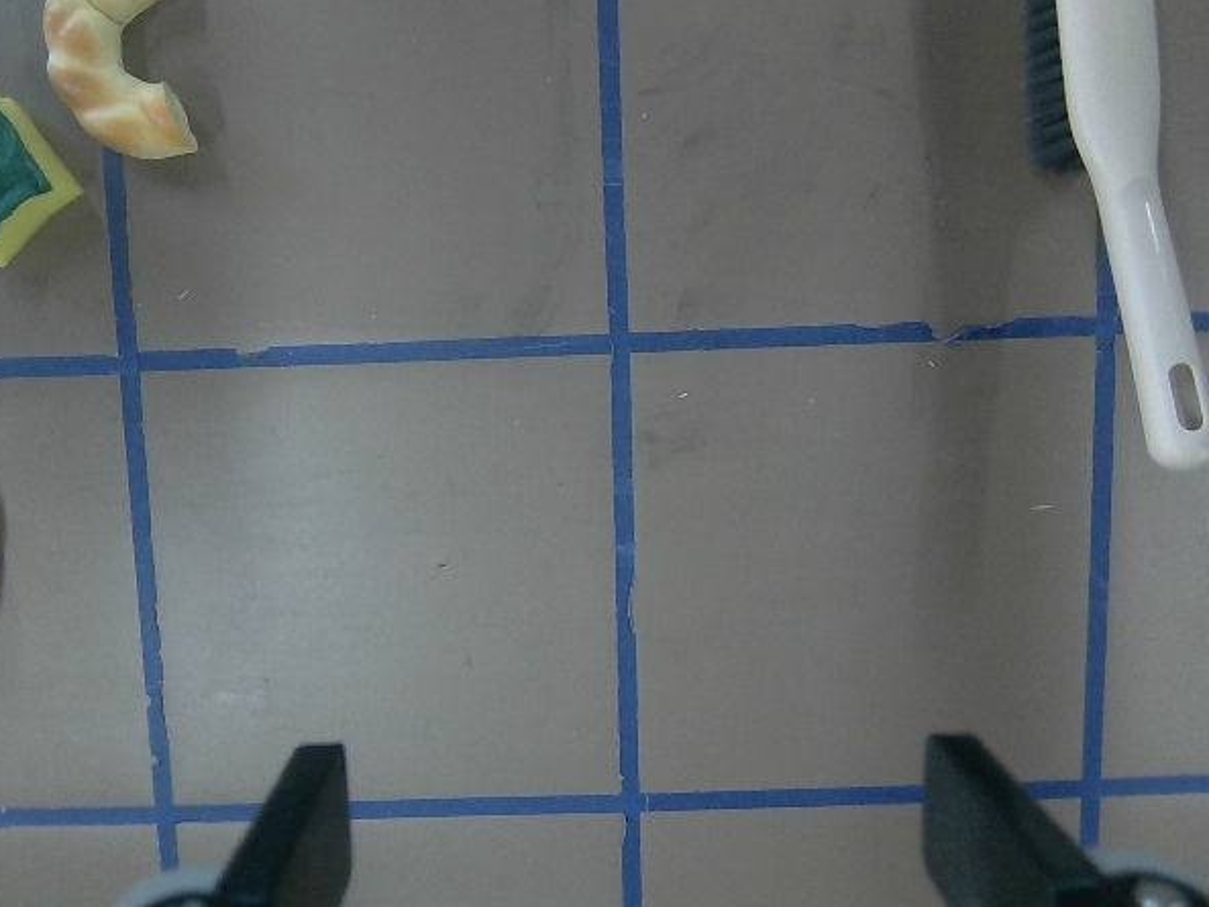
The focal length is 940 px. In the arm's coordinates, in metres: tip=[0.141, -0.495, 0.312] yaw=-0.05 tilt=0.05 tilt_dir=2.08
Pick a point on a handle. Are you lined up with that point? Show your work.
Handle: pixel (1161, 345)
Going straight down, the gripper lands at: (604, 500)
Offset right in the image ≈ 0.229 m
Offset up in the image ≈ 0.072 m
Image right, in the arm's axes = (cos(yaw), sin(yaw)) = (cos(-0.05), sin(-0.05)) = (0.999, -0.050)
Image up, in the arm's axes = (-sin(yaw), cos(yaw)) = (0.050, 0.999)
Move = offset right * image right + offset up * image up = 0.229 * (0.999, -0.050) + 0.072 * (0.050, 0.999) = (0.232, 0.060) m
Target = tip + move = (0.141, -0.495) + (0.232, 0.060) = (0.373, -0.435) m
Distance to move = sqrt(0.232^2 + 0.060^2) = 0.240 m
Lined up (within 0.02 m)? 0.240 >= 0.02, so no
